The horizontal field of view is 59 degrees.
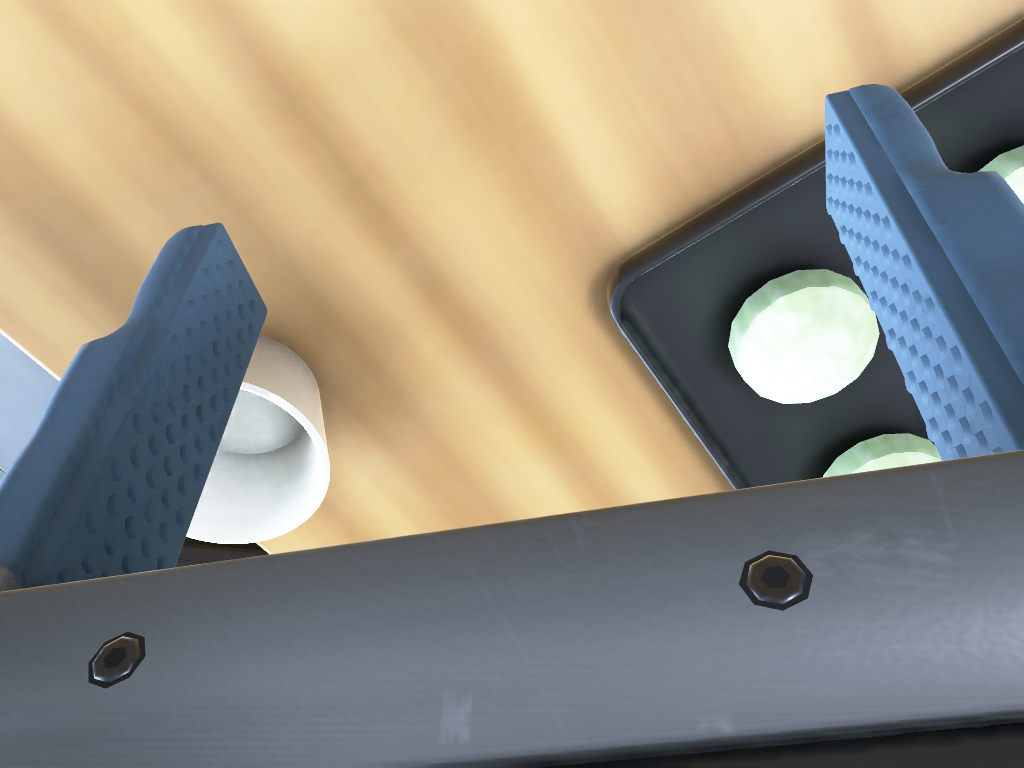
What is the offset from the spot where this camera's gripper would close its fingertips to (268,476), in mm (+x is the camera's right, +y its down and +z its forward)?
(-92, 63, 185)

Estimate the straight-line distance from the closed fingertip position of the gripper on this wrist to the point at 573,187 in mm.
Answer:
148

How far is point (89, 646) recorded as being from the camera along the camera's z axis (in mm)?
73

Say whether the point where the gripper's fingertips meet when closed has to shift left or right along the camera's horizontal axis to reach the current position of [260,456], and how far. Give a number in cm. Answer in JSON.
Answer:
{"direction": "left", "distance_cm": 9.7}

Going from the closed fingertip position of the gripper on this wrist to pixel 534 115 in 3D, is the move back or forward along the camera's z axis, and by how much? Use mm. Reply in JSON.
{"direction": "forward", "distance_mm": 128}

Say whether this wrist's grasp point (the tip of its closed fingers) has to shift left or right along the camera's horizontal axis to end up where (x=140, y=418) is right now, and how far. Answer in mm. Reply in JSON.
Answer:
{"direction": "left", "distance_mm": 50}

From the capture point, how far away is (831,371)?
0.985ft

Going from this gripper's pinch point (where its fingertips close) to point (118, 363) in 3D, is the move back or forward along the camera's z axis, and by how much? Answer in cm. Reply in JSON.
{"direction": "back", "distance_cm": 2.6}

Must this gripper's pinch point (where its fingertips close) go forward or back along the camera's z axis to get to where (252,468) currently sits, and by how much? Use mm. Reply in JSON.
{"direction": "forward", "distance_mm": 189}

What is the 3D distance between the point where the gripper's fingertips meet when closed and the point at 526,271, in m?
0.159

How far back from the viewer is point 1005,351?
90 millimetres

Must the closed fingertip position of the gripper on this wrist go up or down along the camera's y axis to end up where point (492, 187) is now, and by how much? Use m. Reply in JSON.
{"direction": "up", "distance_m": 0.035}

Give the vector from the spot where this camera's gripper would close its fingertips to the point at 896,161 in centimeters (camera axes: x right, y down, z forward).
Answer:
(4.9, 0.0, -3.3)

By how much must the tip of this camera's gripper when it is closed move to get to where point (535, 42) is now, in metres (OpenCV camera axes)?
(0.006, -0.072, 0.116)

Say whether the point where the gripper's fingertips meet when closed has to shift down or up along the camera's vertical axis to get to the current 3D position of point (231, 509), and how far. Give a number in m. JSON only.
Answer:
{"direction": "down", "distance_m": 0.074}

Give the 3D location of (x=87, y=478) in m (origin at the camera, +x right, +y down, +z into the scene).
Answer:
(-0.052, 0.012, 0.110)

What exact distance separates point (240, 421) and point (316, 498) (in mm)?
49

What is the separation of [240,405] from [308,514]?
0.167 feet

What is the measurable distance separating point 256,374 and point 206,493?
64 millimetres

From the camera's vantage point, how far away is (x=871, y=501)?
2.56 inches
